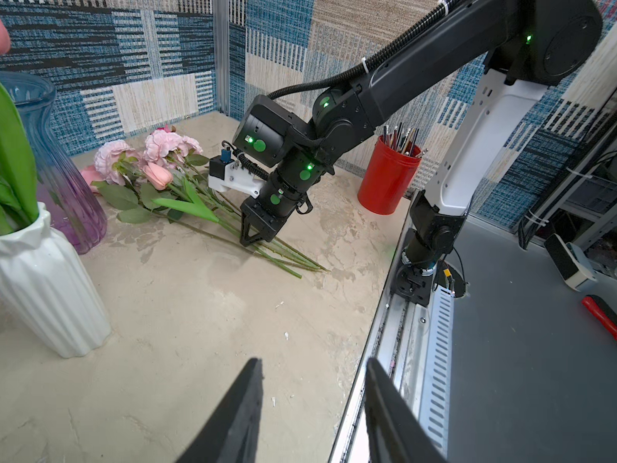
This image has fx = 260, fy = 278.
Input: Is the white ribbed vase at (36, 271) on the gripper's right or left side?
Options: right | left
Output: left
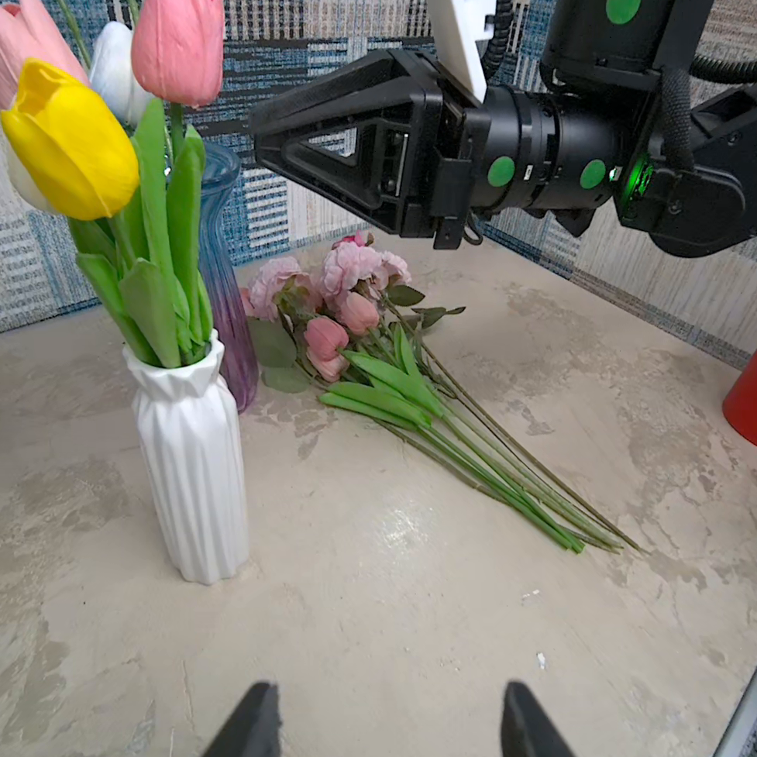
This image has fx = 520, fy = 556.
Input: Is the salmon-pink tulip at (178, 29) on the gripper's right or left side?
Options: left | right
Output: left
